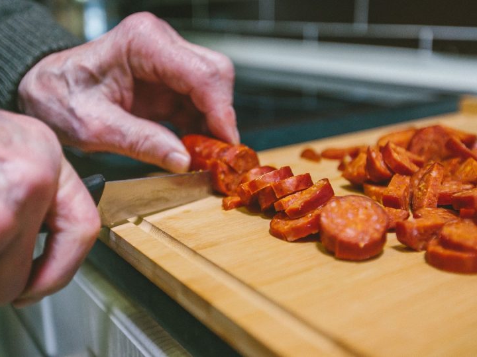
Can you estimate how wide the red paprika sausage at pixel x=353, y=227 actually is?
3.2 centimetres.
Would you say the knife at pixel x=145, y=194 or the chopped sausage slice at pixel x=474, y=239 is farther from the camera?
The knife.
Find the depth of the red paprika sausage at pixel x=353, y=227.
32.2 centimetres.
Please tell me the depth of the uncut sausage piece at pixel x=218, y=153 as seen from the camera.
40.0 centimetres.
